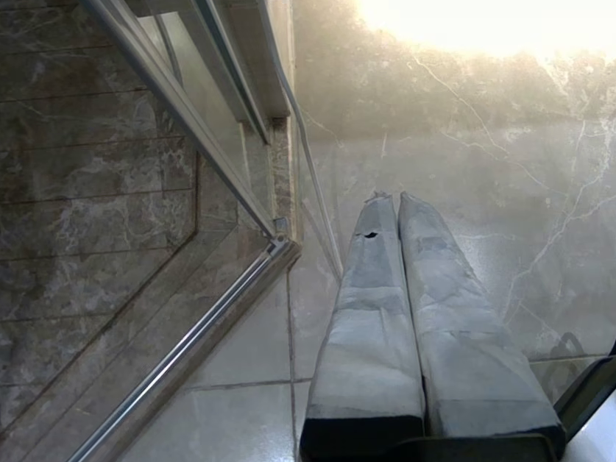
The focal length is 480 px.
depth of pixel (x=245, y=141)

I'd estimate 20.6 in.

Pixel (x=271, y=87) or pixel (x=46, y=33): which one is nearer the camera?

It's pixel (x=271, y=87).

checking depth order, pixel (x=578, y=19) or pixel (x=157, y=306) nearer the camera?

Pixel (x=157, y=306) is nearer the lens.

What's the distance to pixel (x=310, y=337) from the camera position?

It's roughly 23.2 in from the lens.

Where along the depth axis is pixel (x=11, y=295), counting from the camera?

24.1 in from the camera.

